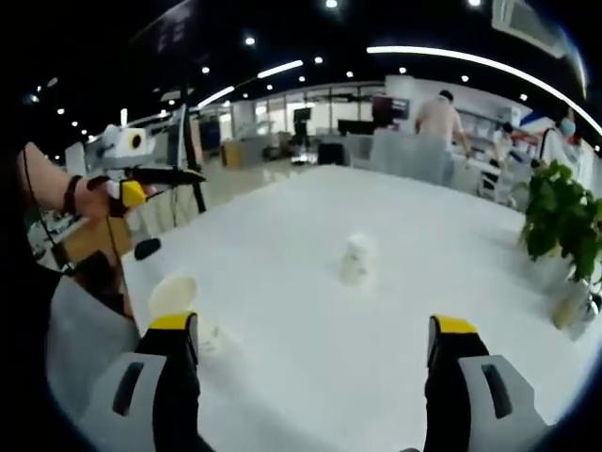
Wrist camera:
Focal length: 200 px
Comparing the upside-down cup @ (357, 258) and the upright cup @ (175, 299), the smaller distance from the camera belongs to the upright cup.
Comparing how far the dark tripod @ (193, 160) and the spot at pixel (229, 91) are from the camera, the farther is the spot at pixel (229, 91).
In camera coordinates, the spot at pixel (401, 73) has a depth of 346.2 cm.
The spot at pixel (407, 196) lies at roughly 72.8 cm from the camera.
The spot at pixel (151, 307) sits 16.0 cm from the camera.
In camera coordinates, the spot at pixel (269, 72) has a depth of 362.6 cm.
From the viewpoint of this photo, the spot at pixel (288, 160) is 557.2 cm away.
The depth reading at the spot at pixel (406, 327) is 25.2 cm.
